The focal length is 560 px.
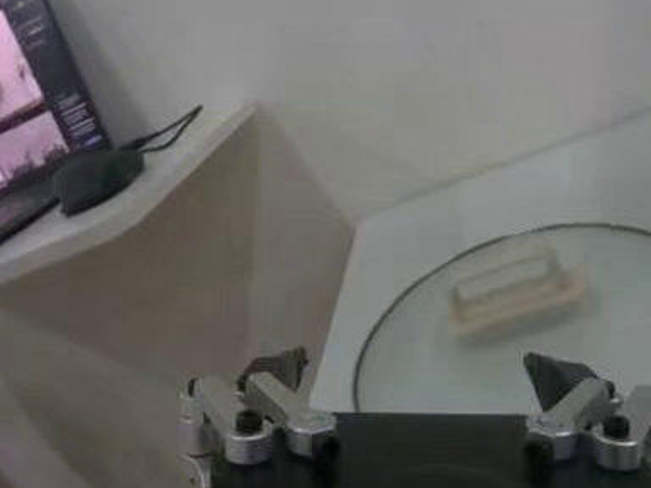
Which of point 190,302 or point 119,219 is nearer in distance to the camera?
point 119,219

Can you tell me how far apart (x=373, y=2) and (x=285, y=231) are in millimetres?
330

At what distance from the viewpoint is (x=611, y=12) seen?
0.587 m

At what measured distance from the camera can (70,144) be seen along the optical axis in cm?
73.1

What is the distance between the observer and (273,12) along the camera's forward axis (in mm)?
667

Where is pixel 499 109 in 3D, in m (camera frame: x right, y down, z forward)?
(0.215, -0.166, 0.663)

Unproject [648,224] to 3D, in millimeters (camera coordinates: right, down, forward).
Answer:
(281, -17, 453)

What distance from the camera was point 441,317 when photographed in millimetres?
477

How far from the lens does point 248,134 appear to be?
746mm

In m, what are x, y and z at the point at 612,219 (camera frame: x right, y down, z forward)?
(0.265, -0.022, 0.485)

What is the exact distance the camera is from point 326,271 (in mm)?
821

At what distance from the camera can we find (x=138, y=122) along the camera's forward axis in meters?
0.772

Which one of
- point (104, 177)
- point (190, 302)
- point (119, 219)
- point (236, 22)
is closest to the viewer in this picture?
point (119, 219)

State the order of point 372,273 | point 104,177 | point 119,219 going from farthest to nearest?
point 372,273, point 104,177, point 119,219

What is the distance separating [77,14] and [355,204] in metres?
0.419

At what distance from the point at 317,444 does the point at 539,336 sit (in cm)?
30.0

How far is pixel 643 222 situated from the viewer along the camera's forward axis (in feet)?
1.505

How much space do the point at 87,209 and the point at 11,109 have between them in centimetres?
32.4

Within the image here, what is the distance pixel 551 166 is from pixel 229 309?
521 millimetres

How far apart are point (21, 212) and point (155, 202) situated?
0.195 m

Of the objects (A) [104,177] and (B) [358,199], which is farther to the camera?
(B) [358,199]

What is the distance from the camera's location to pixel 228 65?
0.709 metres
